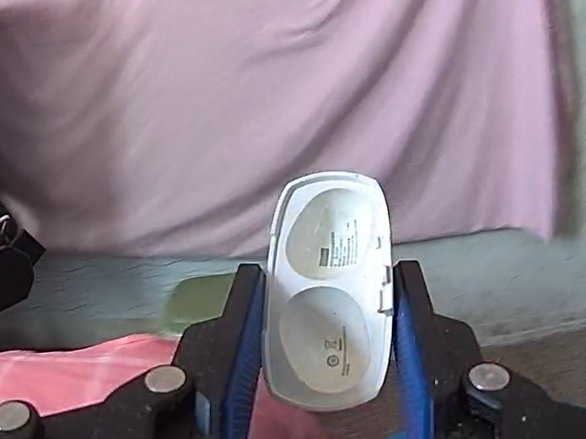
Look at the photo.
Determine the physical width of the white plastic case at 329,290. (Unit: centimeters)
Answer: 2.6
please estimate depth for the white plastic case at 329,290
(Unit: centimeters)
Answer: 10.0
